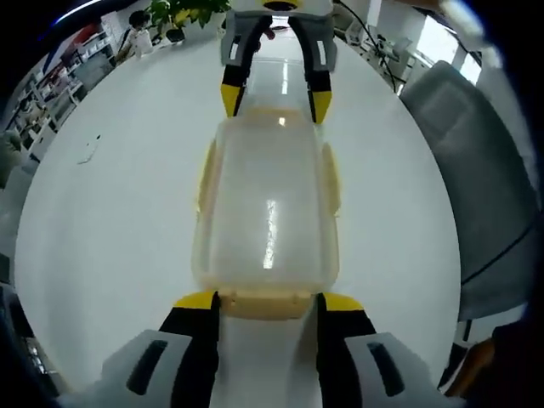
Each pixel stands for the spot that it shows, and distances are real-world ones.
What is the direct line distance between the point at (x=181, y=181) and the point at (x=378, y=171)? Answer: 211 mm
I'd like to know which is nearer the camera: the point at (x=378, y=171) or the point at (x=235, y=213). Answer: the point at (x=235, y=213)
Between the point at (x=373, y=151) and the point at (x=298, y=246), what's closest to the camera? Answer: the point at (x=298, y=246)
distance camera the point at (x=294, y=184) Answer: 150 mm
Find the real distance, not the image one, between the point at (x=298, y=246) and the point at (x=294, y=184). Answer: 52 mm
